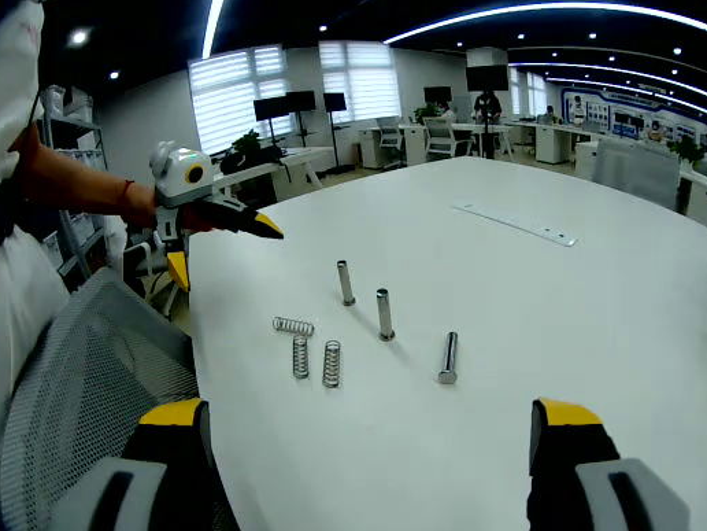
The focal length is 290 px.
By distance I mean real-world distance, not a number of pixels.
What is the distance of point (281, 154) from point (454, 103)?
192.91 inches

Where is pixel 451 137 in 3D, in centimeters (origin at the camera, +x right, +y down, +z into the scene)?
(124.8, -166.4, 333.6)

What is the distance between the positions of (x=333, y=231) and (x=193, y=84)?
4634 millimetres

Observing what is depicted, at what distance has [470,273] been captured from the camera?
384mm

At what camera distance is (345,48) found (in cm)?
423.0

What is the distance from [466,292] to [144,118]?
4.977 meters

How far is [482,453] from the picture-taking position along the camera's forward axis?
16.8 cm

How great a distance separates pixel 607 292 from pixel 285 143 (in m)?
4.883

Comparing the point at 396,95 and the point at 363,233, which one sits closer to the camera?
the point at 363,233

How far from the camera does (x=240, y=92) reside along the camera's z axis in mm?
3778

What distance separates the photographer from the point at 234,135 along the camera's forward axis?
13.141 ft

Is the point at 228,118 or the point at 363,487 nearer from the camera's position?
the point at 363,487

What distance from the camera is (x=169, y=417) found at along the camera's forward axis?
76 mm

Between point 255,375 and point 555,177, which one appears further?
point 555,177

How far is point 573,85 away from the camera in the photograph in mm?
4978

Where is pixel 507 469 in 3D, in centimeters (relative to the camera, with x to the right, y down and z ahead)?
(11.0, 15.0, 14.9)

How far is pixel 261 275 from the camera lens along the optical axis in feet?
1.572
